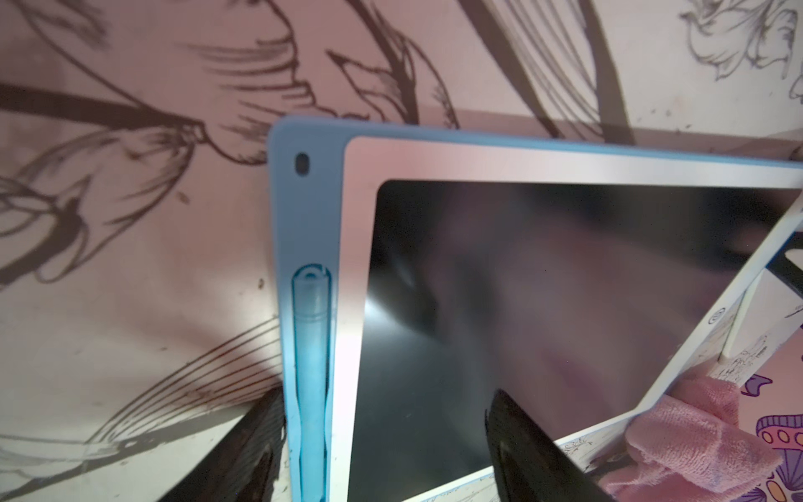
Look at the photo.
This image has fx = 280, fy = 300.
Q1. State the gripper-frame displacement from the fingertips to the fluffy pink cloth located at (701, 461).
A1. Right by 25.5 cm, then down by 16.2 cm, then forward by 6.8 cm.

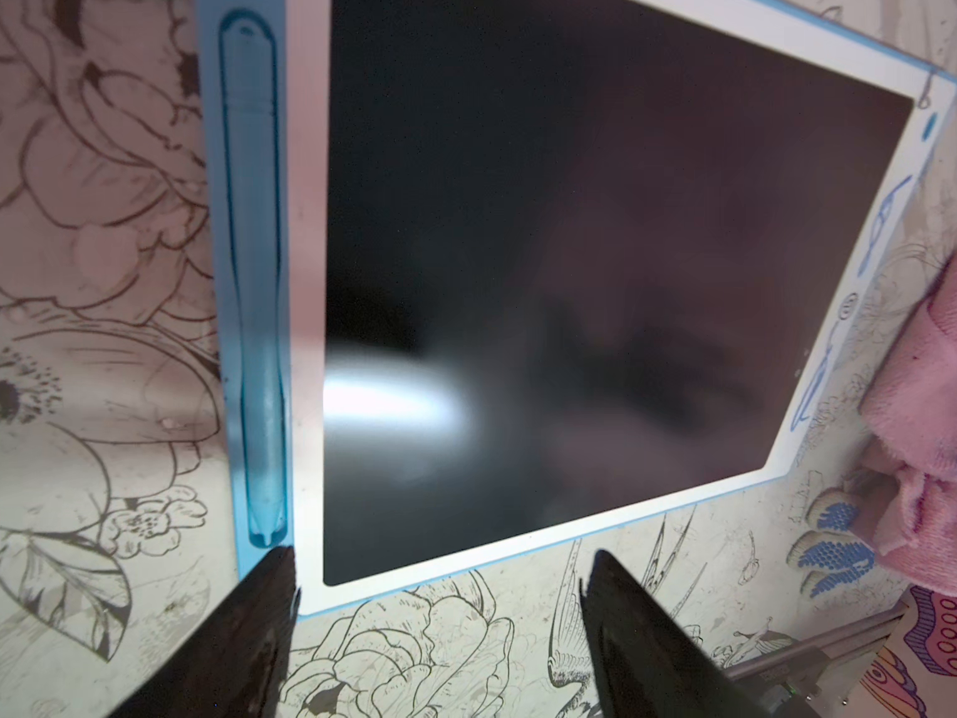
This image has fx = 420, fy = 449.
Q2. State the gripper-frame displacement from the fingertips to the tablet located at (561, 187).
A2. Right by 3.4 cm, then up by 6.9 cm, then forward by 6.3 cm.

